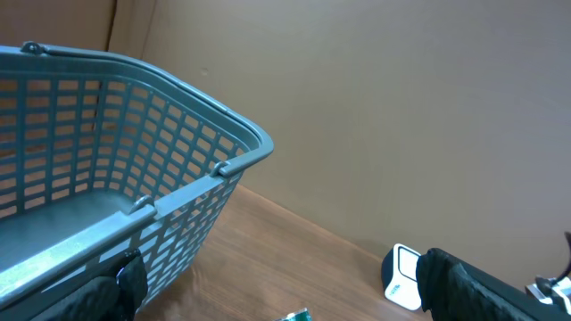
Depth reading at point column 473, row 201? 0.709 m.
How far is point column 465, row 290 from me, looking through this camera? 0.076 m.
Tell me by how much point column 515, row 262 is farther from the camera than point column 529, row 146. 0.097 m.
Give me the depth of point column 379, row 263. 0.786 m.
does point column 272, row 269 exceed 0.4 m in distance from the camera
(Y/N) Y.
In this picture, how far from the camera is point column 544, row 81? 0.595 m.
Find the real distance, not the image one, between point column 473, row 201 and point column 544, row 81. 0.299 m.
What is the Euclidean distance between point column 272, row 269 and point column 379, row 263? 0.344 m.
